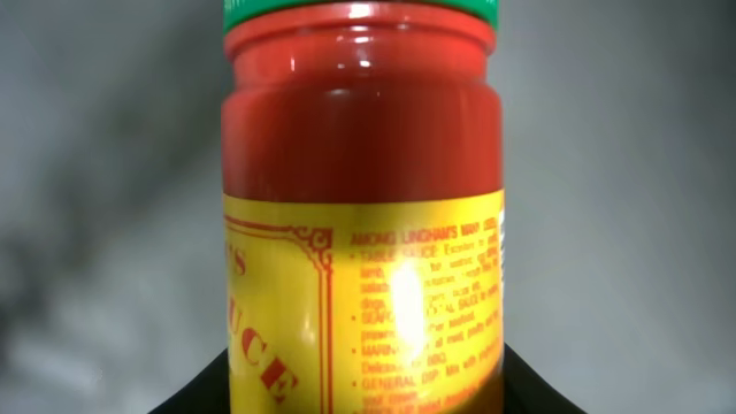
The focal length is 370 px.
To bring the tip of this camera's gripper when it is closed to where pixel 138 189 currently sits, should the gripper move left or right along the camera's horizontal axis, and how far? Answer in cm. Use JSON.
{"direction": "left", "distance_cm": 5.6}

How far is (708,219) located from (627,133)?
0.05m

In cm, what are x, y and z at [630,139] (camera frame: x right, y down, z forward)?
(7.7, -2.0, 10.8)

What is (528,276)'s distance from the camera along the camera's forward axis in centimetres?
12.6

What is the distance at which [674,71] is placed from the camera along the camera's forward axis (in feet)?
0.33

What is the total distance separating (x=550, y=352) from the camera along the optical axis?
5.63 inches

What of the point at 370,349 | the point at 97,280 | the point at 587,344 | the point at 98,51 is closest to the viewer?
the point at 370,349

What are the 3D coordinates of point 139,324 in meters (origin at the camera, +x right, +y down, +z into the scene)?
(-0.067, 0.034, 0.108)

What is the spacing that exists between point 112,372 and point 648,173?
0.18 meters

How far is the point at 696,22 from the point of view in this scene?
9.5 cm

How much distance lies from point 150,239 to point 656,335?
0.609 feet

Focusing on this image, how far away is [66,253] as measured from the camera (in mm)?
96

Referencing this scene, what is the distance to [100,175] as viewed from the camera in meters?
0.09

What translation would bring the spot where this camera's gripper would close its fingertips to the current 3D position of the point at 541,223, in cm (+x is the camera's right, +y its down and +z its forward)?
(5.5, -2.9, 2.2)

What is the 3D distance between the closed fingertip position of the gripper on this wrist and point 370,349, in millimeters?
50

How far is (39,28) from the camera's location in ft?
0.25

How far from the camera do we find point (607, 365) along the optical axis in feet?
0.50

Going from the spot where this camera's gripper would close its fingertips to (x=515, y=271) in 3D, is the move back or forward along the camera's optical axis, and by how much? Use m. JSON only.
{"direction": "forward", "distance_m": 0.029}

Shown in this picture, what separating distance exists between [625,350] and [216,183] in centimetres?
16.5

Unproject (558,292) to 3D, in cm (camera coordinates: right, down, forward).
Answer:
(6.6, 3.0, 13.1)

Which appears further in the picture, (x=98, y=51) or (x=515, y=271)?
(x=515, y=271)

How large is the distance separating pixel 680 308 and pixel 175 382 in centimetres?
18.6

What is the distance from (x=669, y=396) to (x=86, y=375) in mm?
231

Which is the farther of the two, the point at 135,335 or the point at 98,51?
the point at 135,335

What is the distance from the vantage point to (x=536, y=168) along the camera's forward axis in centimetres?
10.8

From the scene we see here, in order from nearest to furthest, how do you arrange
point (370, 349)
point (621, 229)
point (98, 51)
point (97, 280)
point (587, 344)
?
point (370, 349)
point (98, 51)
point (97, 280)
point (621, 229)
point (587, 344)

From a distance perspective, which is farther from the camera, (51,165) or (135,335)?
(135,335)
